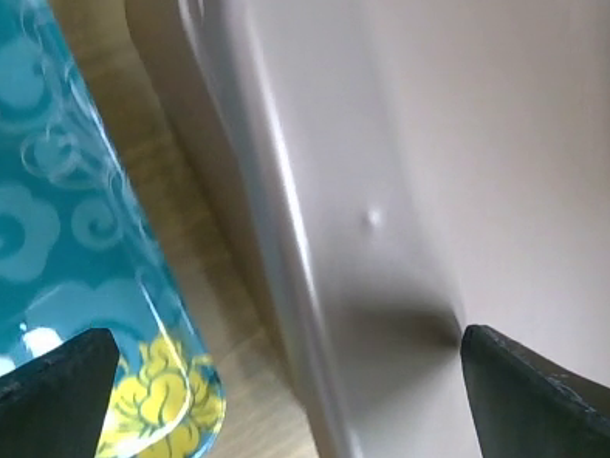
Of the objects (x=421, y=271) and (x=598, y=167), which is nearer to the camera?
(x=421, y=271)

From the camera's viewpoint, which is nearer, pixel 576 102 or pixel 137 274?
pixel 576 102

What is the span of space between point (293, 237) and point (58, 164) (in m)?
0.08

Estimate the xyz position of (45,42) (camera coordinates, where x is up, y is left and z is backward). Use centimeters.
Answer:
(4.7, 6.6, -15.4)

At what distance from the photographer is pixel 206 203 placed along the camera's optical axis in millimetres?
197

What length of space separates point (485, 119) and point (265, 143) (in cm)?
5.9

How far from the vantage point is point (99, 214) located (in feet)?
0.58

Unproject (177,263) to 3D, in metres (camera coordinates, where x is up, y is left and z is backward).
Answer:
(-0.011, 0.042, -0.197)

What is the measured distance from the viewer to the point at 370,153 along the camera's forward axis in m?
0.14

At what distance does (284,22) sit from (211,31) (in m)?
0.01

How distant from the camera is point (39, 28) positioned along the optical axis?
153mm

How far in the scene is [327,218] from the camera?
0.429 feet

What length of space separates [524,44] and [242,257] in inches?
4.12

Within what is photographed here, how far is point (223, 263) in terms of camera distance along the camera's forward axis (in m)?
0.20

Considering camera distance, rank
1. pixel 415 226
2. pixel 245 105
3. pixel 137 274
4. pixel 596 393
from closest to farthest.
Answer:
pixel 596 393, pixel 245 105, pixel 415 226, pixel 137 274

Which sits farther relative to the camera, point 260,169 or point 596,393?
point 260,169

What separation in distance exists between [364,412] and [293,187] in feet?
0.18

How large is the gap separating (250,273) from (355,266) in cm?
7.1

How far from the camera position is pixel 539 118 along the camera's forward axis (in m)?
0.16

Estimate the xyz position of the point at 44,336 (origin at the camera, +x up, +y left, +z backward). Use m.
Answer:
(-0.032, 0.078, -0.177)

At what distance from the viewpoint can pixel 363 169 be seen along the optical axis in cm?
13.4

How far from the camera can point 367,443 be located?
5.59 inches

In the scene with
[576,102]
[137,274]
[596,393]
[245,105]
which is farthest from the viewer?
[137,274]
